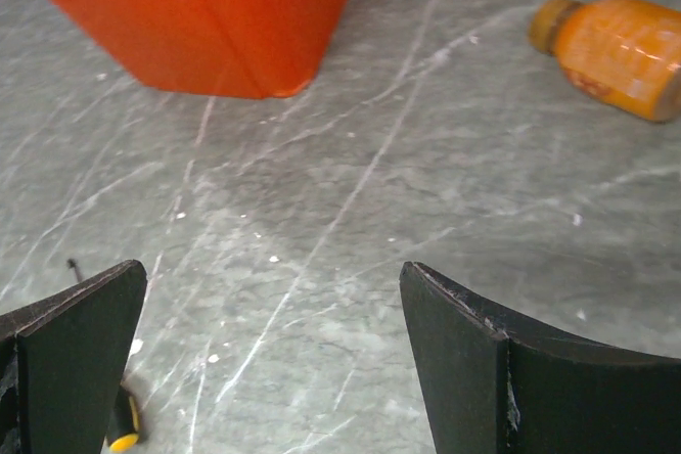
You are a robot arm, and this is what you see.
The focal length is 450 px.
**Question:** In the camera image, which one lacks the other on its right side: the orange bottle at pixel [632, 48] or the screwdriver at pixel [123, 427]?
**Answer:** The orange bottle

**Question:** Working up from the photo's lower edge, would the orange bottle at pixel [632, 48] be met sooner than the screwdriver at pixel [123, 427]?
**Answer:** No

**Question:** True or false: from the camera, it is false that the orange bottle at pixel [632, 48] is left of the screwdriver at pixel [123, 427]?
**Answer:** True

